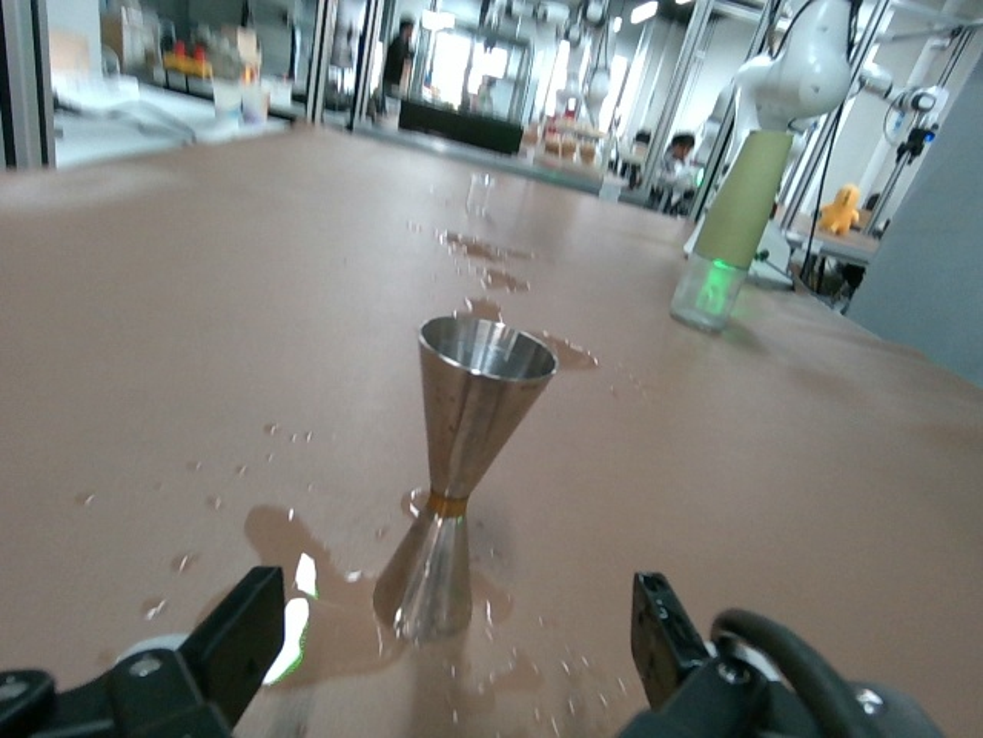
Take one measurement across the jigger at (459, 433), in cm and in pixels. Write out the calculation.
True span ≈ 12.7 cm
Edge pixels: (392, 626), (499, 321)
Span in the image = √((499 - 392)² + (626 - 321)²) = 323 px
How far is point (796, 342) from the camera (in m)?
0.786
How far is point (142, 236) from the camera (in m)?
0.550
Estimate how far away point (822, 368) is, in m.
0.708
